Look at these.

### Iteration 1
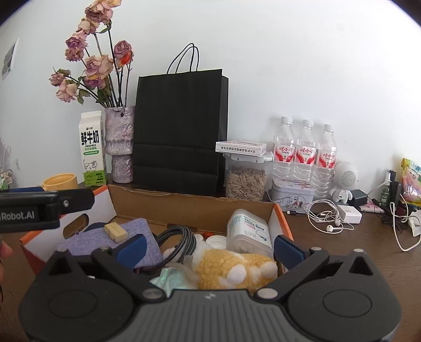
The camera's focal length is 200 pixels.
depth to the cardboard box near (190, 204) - 34.1 centimeters
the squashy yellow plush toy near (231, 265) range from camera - 17.4 centimeters

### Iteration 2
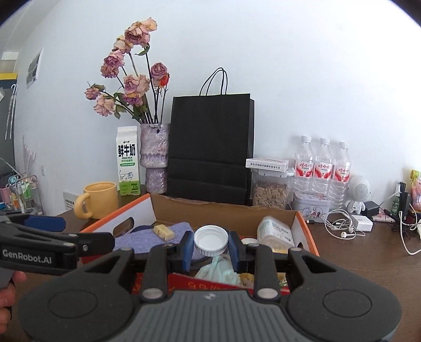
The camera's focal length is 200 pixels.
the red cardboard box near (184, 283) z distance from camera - 18.6 centimeters
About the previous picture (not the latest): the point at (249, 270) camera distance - 19.0 centimeters
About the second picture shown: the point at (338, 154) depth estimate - 50.2 centimeters
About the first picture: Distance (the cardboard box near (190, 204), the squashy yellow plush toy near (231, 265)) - 18.2 centimeters
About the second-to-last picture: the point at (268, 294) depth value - 5.6 centimeters
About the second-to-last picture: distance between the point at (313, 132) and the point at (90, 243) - 56.4 centimeters
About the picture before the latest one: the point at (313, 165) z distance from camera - 48.6 centimeters
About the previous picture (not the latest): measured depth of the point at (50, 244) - 20.2 centimeters
